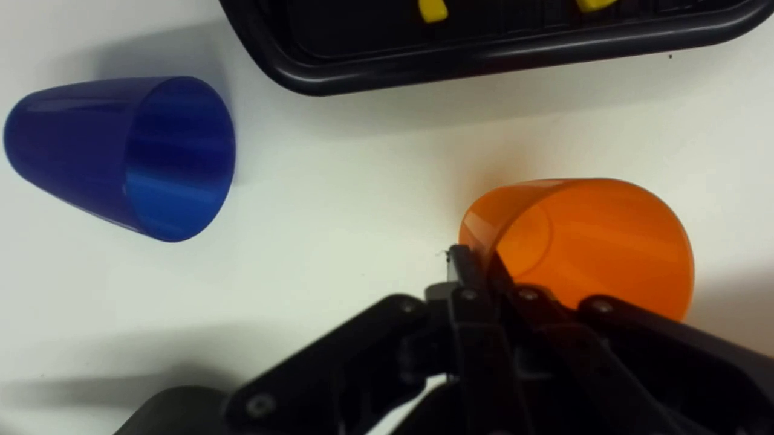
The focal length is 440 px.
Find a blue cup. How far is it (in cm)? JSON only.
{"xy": [79, 139], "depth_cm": 18.3}
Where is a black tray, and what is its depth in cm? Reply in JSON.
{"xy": [424, 72], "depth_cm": 19.8}
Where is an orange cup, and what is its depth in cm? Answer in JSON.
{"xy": [623, 242], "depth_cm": 18.7}
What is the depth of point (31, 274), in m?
0.280
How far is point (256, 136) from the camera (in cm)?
24.1
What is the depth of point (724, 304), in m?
0.260
